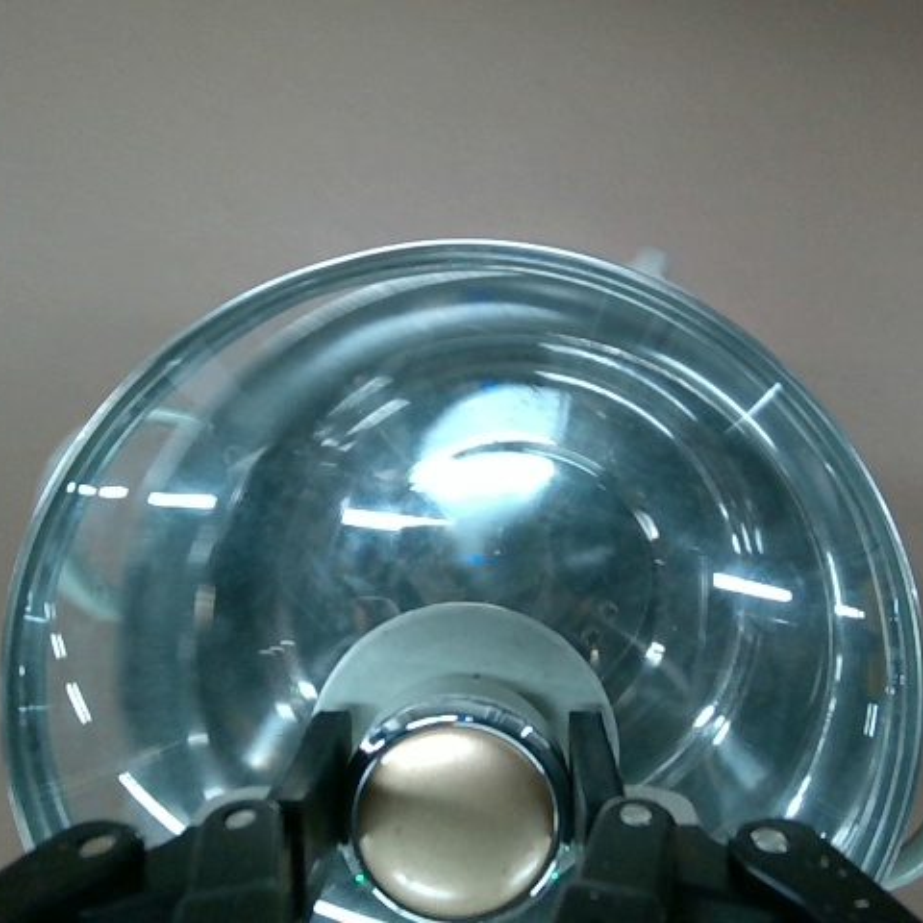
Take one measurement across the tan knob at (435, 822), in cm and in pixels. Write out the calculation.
Physical span ≈ 3.8 cm
Edges: (354, 822), (554, 822)
Apparent span = 554 − 354 = 200 px
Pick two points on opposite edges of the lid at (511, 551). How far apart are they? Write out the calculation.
Physical span ≈ 23.3 cm
Edges: (30, 533), (906, 567)
Apparent span = √((906 − 30)² + (567 − 533)²) = 877 px
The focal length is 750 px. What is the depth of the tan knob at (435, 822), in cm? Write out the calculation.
Depth = focal length × physical span / apparent span = 750 × 3.8 / 200 = 14.2 cm
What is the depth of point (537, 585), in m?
0.252
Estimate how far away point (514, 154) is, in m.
0.345
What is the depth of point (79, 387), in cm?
34.9
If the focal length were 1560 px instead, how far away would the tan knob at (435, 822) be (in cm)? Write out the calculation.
Depth = focal length × physical span / apparent span = 1560 × 3.8 / 200 = 29.6 cm
